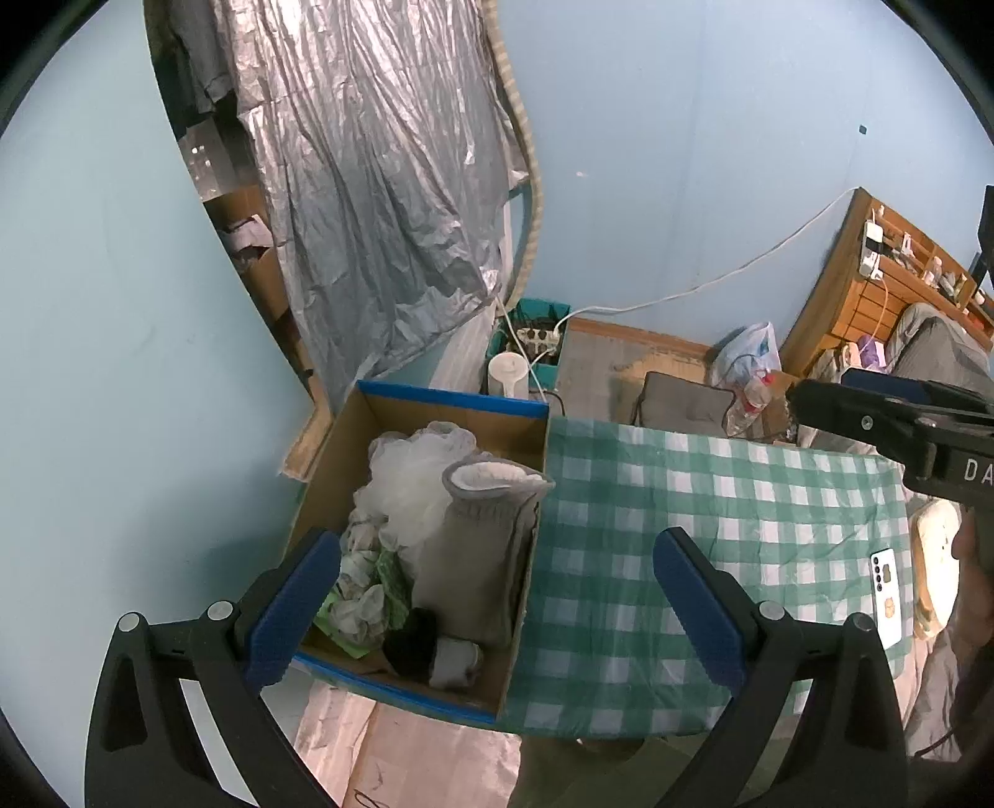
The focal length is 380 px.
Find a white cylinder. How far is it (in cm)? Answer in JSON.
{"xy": [509, 368], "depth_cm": 114.7}
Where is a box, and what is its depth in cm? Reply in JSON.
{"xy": [509, 427], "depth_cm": 42.8}
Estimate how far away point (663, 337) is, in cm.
145.2
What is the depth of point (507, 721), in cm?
30.1
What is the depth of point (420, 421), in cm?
45.8
